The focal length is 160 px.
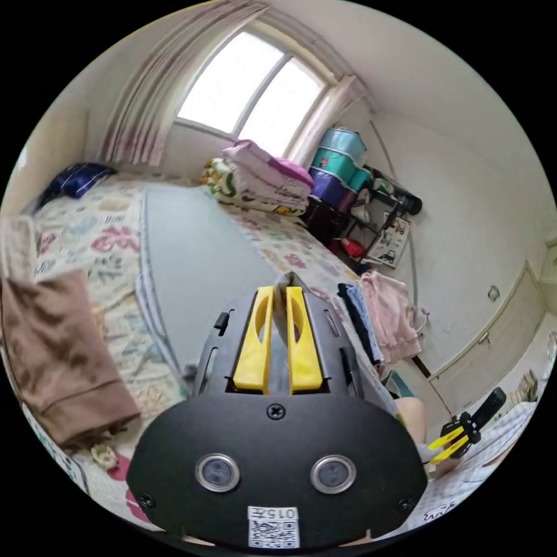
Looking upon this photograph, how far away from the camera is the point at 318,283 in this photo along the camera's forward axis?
0.917m

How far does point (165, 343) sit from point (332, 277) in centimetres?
102.3

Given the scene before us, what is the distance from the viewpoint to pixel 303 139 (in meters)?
1.746

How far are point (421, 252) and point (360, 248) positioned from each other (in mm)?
980

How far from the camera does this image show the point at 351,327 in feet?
2.395

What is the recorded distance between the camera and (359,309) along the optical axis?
2.453 feet

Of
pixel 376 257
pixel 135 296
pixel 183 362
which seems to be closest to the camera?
pixel 183 362

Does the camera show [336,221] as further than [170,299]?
Yes

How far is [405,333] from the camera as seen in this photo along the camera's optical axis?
24.54 inches

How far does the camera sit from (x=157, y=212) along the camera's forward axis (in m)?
0.662

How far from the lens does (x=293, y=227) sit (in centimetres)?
160.8

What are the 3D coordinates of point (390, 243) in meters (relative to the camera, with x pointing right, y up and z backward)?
(1.659, 0.609, -2.074)

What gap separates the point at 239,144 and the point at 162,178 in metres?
0.865

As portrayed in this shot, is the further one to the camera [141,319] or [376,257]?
[376,257]

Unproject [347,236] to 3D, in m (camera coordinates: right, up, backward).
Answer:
(1.159, 0.822, -2.579)

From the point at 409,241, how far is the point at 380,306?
6.870 feet

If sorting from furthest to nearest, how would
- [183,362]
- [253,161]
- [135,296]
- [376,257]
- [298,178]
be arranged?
[376,257] > [298,178] > [253,161] > [135,296] > [183,362]

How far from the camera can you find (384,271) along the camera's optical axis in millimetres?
2207

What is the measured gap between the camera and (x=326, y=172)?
1.799m

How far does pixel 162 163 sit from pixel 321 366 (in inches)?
82.49

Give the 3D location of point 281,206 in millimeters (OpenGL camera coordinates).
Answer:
(12, 769, -1511)

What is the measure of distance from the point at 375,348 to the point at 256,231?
970 mm

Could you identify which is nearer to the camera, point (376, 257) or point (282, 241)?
point (282, 241)
